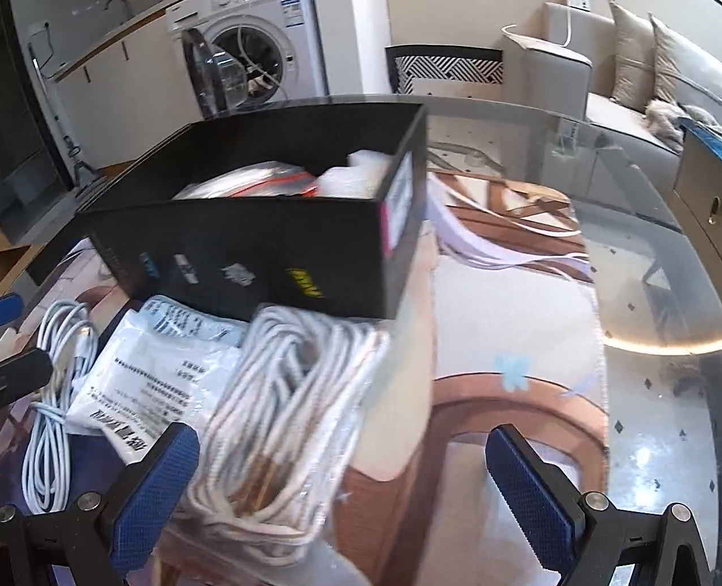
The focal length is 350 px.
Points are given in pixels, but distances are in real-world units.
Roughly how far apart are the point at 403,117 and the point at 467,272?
0.095 m

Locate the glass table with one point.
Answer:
(696, 391)

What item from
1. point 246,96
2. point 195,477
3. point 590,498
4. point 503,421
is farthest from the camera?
point 246,96

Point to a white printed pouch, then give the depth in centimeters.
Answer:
[155,368], 13.0 centimeters

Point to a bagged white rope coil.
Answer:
(292, 420)

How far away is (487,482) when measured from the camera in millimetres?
107

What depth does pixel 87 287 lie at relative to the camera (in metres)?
0.218

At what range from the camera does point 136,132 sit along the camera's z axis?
59.16 inches

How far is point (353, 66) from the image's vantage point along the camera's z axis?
1.043 meters

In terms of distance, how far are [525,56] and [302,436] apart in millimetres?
1003

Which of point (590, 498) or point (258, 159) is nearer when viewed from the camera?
point (590, 498)

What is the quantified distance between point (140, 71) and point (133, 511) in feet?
6.339

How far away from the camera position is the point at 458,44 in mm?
1266

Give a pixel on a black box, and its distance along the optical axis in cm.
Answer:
[269,254], 13.1 cm

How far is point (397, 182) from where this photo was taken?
0.402 feet

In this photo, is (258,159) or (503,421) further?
(258,159)

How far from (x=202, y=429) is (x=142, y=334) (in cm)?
6.7

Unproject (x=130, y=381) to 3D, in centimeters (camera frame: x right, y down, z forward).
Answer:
(-10.2, 3.7, 12.7)

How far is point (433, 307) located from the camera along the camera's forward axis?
0.549ft

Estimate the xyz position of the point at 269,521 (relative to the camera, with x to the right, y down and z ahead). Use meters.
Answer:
(-0.028, 0.070, 0.088)

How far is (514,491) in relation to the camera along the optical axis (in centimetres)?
8.3
